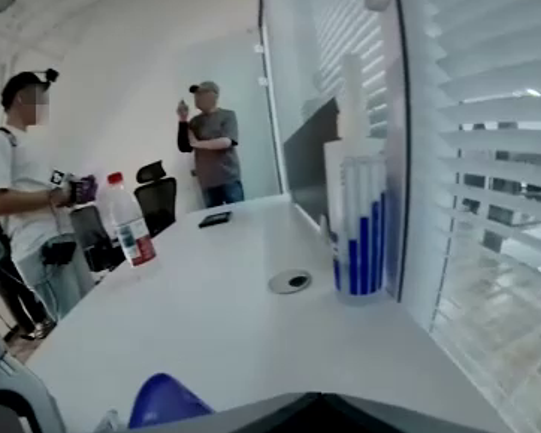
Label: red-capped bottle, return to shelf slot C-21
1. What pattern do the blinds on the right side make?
The blinds make a pattern of white, roughly horizontal stripes.
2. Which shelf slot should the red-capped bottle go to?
Slot C-21
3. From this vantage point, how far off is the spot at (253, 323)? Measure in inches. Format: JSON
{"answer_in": 9.8}
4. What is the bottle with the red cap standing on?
On the white table
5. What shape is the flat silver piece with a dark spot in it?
It is round, looking like an oval from this angle.
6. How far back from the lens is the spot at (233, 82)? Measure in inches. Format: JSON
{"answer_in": 83.1}
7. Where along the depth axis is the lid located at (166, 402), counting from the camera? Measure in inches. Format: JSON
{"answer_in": 4.6}
